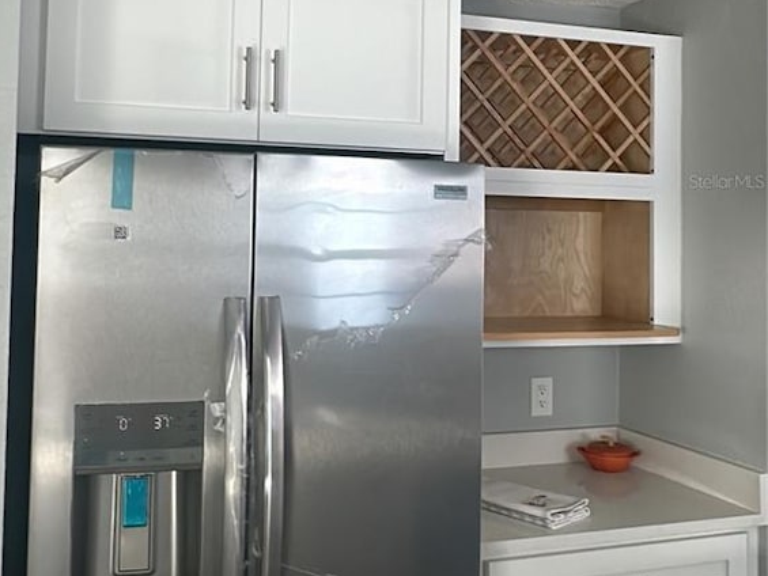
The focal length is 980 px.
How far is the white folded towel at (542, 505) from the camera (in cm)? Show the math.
Endpoints: (481, 493), (589, 516)
True size: about 28.5 cm
Size in pixels = sqrt((589 - 481)^2 + (516 - 493)^2) = 110 px
Depth = focal length * true size / size in pixels = 980 * 28.5 / 110 = 253.9 cm
